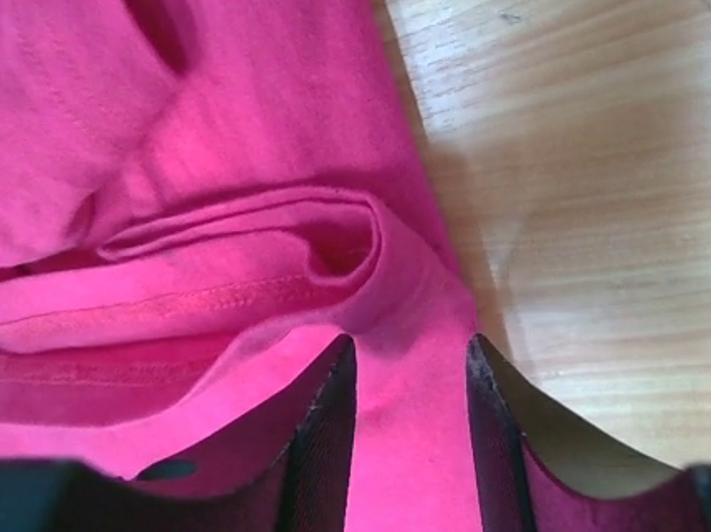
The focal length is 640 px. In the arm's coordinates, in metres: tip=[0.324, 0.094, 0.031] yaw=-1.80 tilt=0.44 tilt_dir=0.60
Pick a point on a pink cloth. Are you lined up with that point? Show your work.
Pink cloth: at (164, 189)
Spot straight below the gripper: (421, 338)
Gap right in the picture ≈ -0.067 m
Gap up in the picture ≈ 0.028 m
Picture right, in the arm's axes = (cos(yaw), sin(yaw)) = (cos(-1.80), sin(-1.80)) = (-0.227, -0.974)
Picture up, in the arm's axes = (-sin(yaw), cos(yaw)) = (0.974, -0.227)
Move = gap right · picture right + gap up · picture up = -0.067 · (-0.227, -0.974) + 0.028 · (0.974, -0.227) = (0.042, 0.059) m
New position = tip + move = (0.324, 0.094) + (0.042, 0.059) = (0.366, 0.153) m
Length of the move = √(0.042² + 0.059²) = 0.072 m
Lined up (within 0.02 m)? 0.072 ≥ 0.02, so no
